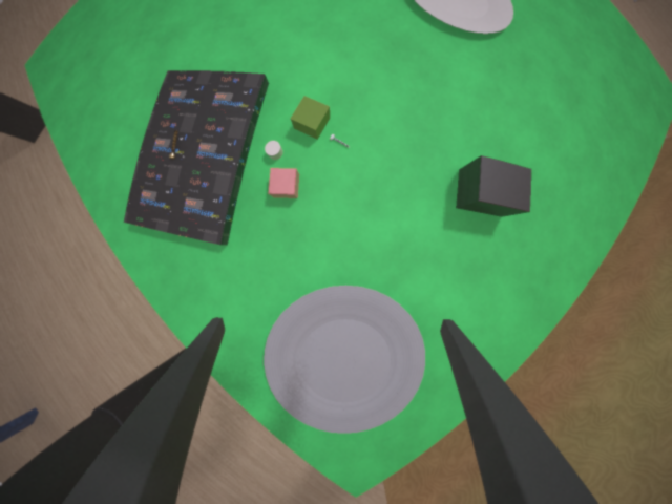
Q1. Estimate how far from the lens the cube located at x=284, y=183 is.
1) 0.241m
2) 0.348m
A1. 2)

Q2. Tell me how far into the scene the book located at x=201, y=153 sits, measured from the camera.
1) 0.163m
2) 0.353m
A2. 2)

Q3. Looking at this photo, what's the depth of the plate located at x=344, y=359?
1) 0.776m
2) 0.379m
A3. 2)

